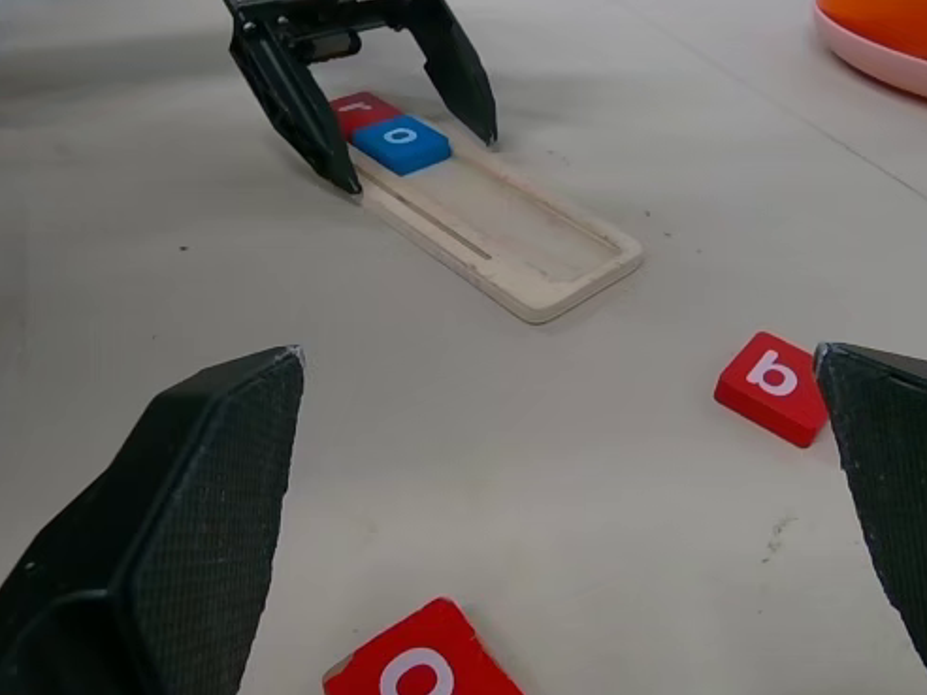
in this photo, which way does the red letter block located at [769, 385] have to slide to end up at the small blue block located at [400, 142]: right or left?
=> left
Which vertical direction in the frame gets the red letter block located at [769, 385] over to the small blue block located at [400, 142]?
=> up
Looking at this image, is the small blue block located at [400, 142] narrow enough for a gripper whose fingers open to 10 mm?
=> no
